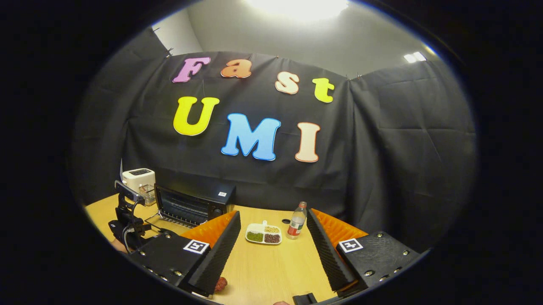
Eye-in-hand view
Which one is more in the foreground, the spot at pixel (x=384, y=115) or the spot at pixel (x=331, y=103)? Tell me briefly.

The spot at pixel (x=384, y=115) is closer.

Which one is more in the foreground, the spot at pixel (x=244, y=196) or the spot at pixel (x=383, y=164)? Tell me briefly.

The spot at pixel (x=383, y=164) is closer.

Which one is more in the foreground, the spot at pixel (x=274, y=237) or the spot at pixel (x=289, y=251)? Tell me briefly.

The spot at pixel (x=289, y=251) is closer.

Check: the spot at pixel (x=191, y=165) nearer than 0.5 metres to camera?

no

